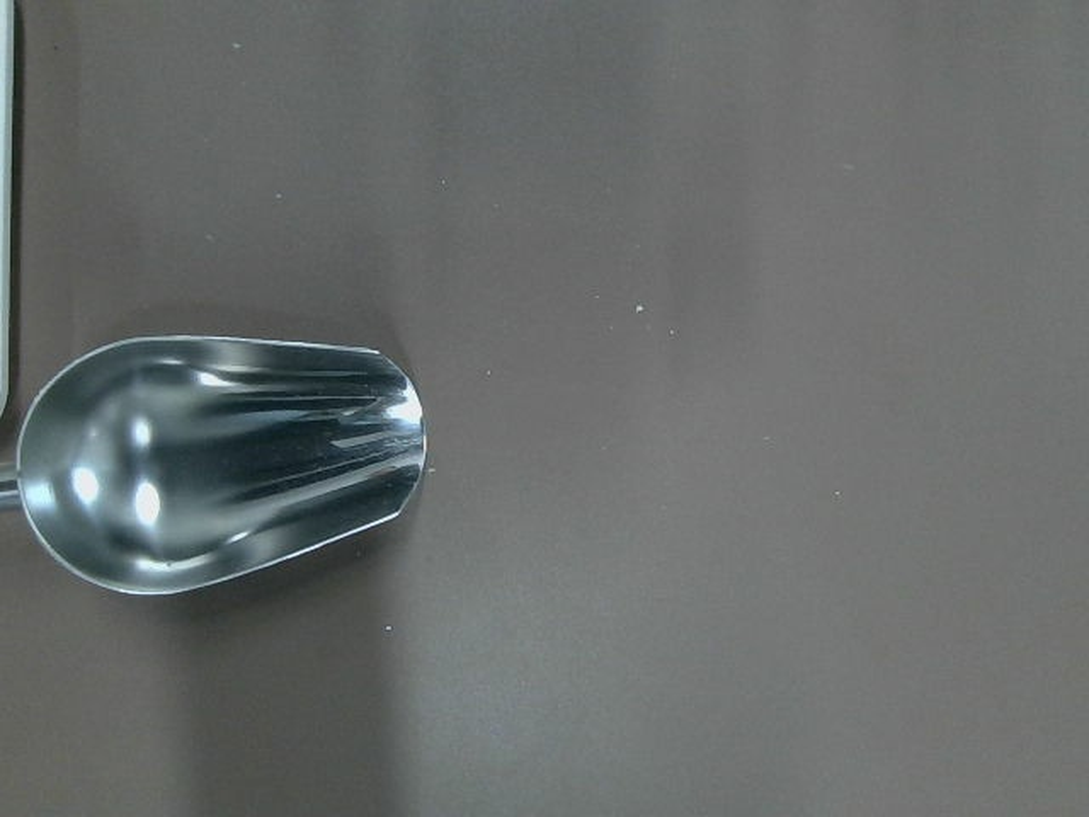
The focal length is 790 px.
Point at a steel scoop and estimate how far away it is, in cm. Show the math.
Position in the image: (223, 463)
Endpoints: (221, 337), (221, 581)
Apparent size = 581 - 337 = 244 px
Real size ≈ 9.7 cm
Depth = focal length * real size / apparent size = 790 * 9.7 / 244 = 31.4 cm
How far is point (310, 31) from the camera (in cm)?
33.0
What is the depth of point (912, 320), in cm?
34.9
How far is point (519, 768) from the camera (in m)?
0.35
